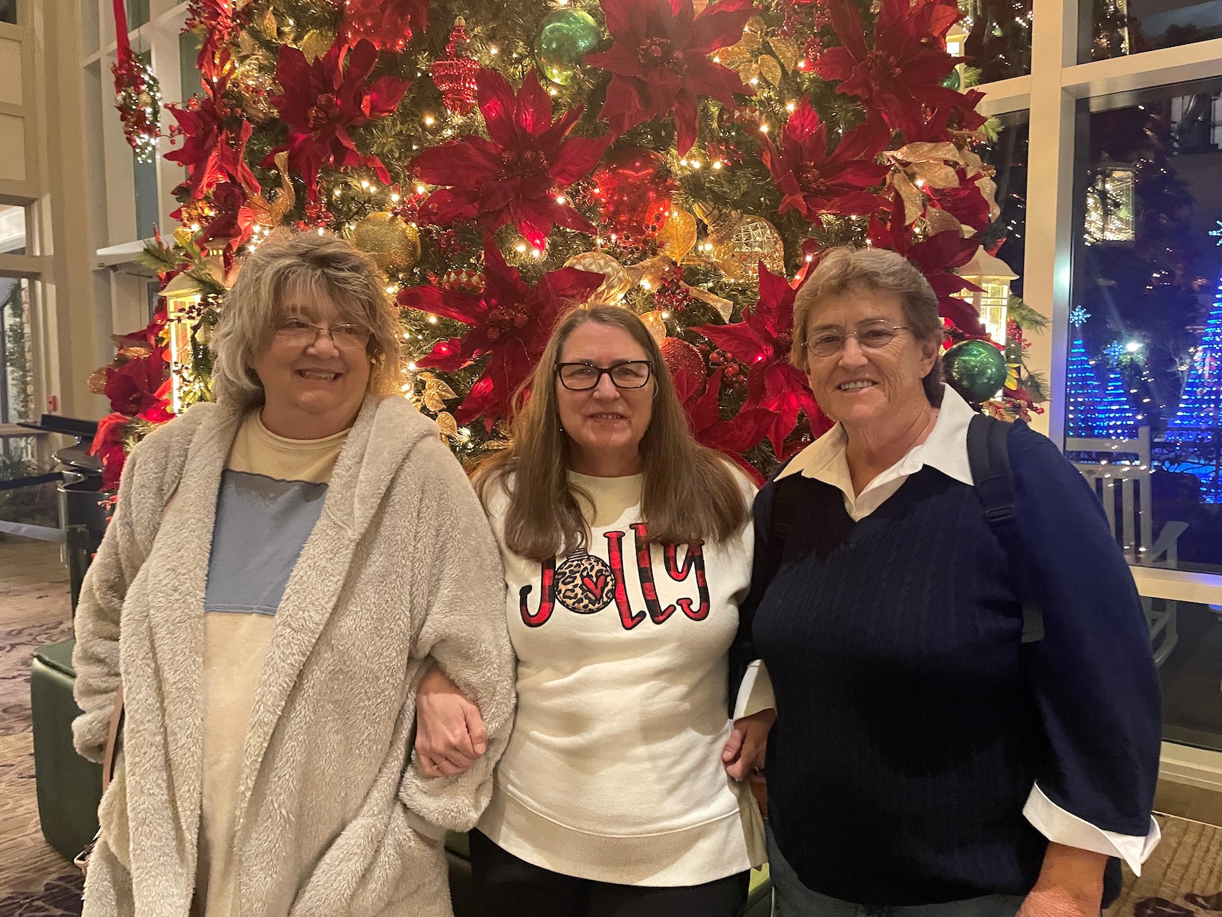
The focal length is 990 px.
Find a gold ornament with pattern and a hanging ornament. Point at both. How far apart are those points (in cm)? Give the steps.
Gold ornament with pattern: at (742, 244), depth ~ 159.0 cm
Hanging ornament: at (456, 72), depth ~ 162.2 cm
Gap in the image plane ~ 54.7 cm
Depth gap = 162.2 - 159.0 = 3.2 cm
Distance = sqrt(gap in the image plane**2 + depth gap**2) = sqrt(54.7**2 + 3.2**2) = 54.8 cm
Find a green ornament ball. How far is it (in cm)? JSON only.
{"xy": [565, 43], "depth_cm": 151.8}
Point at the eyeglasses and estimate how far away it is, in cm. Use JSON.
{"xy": [862, 335], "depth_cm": 119.4}
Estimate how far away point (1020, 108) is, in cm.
265.5
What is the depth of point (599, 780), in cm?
123.7
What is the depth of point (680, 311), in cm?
167.0
